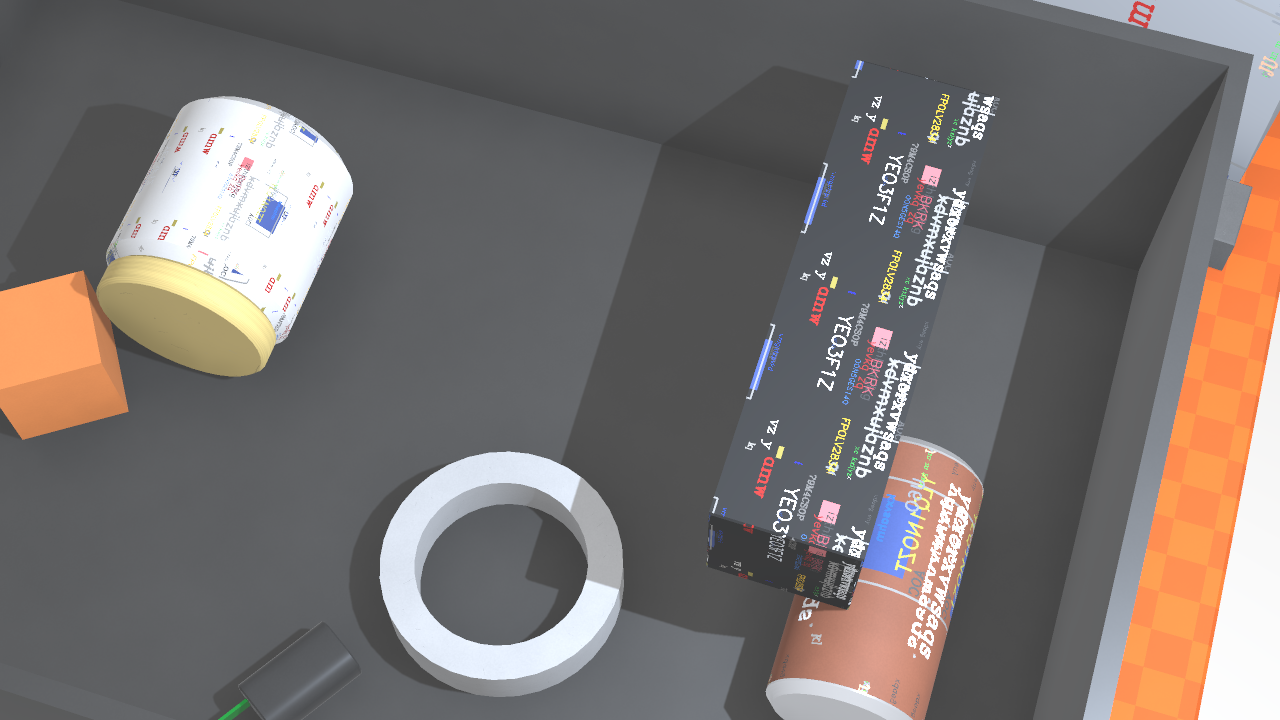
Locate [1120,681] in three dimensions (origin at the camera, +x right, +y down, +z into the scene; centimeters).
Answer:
(21.0, 14.1, 84.3)

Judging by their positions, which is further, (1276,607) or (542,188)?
(1276,607)

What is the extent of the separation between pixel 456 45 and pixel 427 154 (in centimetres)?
5.7

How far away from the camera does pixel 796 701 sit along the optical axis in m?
0.791

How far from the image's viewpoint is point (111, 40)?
1.003 meters

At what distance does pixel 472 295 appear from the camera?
0.931m

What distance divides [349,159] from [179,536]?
0.213 m

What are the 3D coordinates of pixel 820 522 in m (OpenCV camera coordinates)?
(0.068, 0.061, 0.727)

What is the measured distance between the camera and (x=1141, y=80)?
81.1 cm

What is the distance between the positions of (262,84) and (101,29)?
94 millimetres

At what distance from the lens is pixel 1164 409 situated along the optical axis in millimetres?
715

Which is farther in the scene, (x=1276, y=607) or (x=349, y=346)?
(x=1276, y=607)

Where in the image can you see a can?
(888, 602)

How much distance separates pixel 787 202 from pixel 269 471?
28.4cm

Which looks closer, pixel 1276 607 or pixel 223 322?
pixel 223 322

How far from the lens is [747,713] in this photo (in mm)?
835

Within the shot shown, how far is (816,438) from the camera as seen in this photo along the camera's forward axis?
2.425ft

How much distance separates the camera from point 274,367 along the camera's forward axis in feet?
2.999
